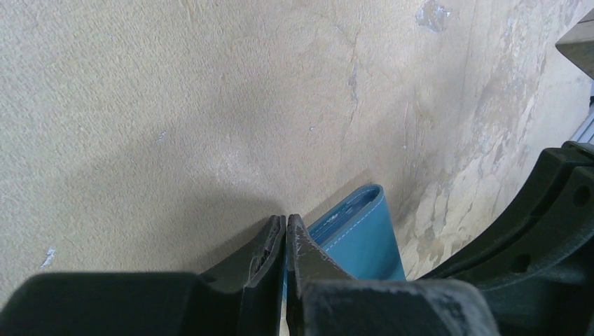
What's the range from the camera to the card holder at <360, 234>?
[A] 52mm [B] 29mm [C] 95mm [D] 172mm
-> D
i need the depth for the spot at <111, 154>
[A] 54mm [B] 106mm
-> B
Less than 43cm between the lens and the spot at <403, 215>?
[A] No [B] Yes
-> B
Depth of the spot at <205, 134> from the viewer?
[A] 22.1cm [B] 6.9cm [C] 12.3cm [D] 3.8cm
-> C
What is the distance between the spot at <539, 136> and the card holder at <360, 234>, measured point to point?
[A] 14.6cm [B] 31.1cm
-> B
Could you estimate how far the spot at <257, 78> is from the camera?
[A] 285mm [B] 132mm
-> B
